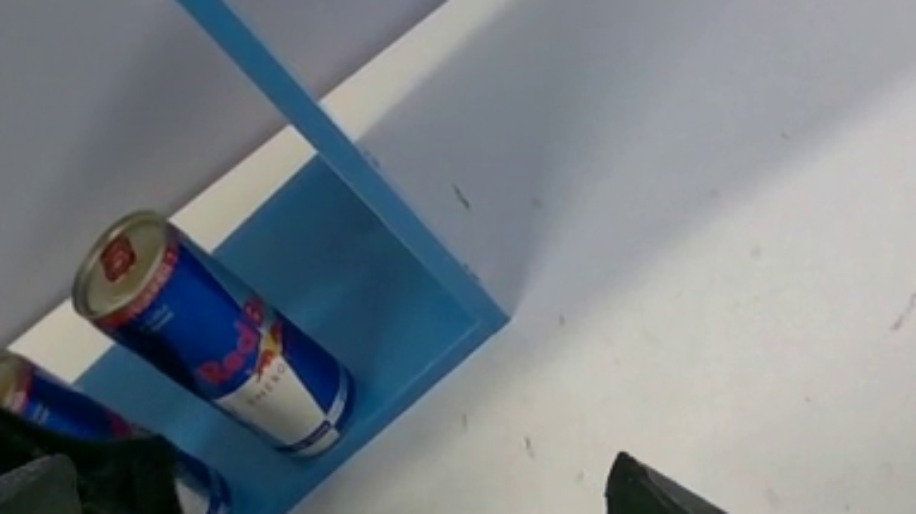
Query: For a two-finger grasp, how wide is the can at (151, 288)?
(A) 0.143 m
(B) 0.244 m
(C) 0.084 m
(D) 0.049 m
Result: (D)
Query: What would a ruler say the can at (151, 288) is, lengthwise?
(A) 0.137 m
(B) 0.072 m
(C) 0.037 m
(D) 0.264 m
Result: (A)
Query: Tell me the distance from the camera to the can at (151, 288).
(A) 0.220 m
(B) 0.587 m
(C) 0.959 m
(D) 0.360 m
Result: (D)
